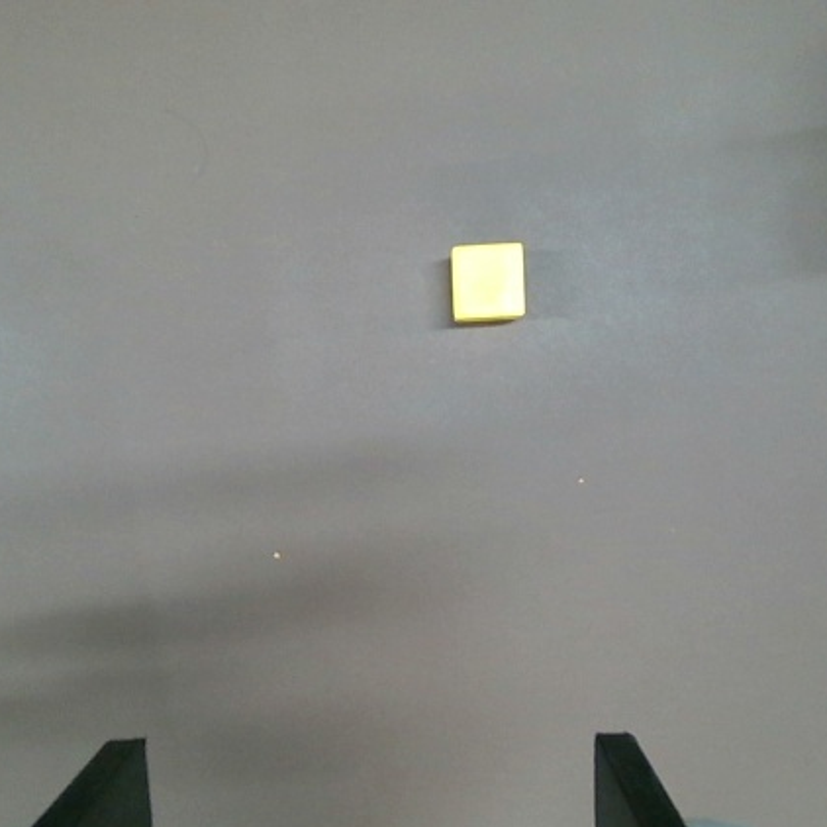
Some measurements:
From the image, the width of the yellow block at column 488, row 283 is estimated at 4.8cm.
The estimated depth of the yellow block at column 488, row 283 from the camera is 51.5cm.
